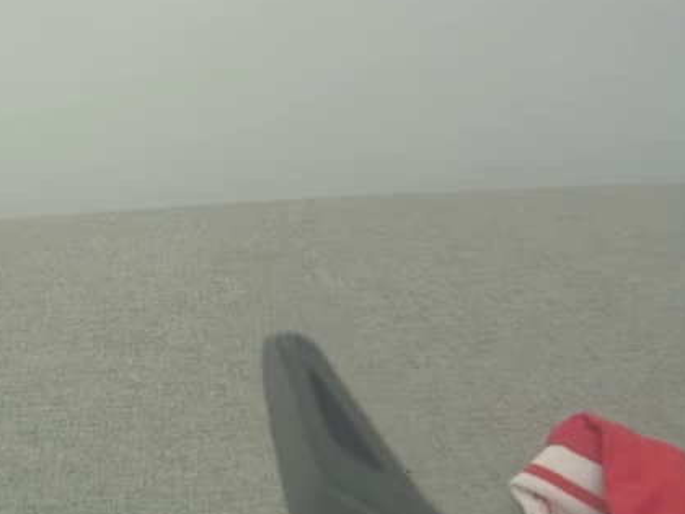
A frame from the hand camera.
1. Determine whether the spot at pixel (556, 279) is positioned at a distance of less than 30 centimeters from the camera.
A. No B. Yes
A. No
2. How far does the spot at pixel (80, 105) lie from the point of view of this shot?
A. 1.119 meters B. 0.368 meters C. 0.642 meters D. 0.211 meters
C. 0.642 meters
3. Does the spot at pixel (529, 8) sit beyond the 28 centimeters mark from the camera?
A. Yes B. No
A. Yes
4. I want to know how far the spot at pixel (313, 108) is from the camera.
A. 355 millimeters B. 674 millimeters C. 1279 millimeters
B. 674 millimeters
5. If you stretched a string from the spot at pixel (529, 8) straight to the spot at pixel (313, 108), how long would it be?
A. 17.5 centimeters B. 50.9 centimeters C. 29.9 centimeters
A. 17.5 centimeters
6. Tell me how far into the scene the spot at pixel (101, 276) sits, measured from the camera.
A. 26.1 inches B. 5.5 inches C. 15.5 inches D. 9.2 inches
C. 15.5 inches
